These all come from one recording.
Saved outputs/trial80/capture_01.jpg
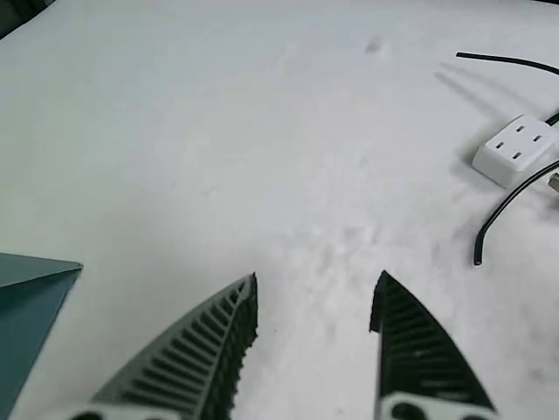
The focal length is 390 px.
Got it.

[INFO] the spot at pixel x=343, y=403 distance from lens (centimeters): 19.1
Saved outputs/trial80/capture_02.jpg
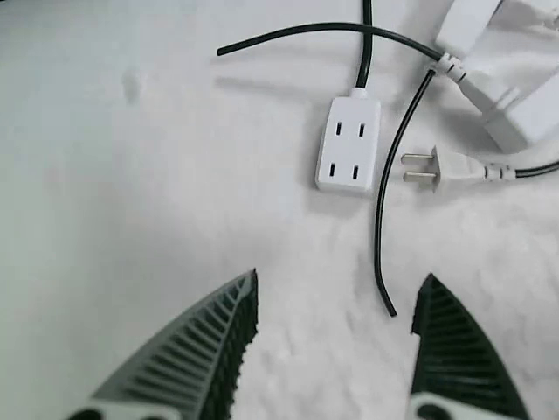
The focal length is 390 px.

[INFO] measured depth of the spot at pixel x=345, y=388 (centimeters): 20.6
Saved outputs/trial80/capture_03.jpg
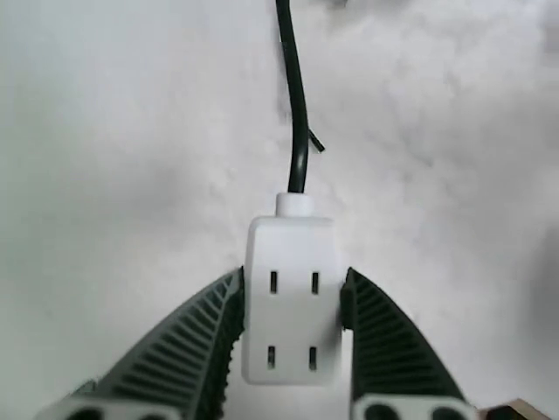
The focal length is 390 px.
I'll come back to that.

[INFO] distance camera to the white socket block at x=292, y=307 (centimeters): 11.9
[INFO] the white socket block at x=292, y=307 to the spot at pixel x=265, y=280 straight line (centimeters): 1.1
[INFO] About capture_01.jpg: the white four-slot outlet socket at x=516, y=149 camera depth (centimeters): 24.4
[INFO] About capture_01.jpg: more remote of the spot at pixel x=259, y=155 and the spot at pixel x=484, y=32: spot at pixel x=484, y=32
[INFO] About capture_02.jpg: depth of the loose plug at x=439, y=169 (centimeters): 19.4
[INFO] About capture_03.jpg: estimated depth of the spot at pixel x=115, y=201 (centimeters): 24.9
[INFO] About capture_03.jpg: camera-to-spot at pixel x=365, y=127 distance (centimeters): 22.1
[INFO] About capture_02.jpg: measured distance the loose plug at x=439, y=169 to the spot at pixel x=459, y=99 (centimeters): 4.4
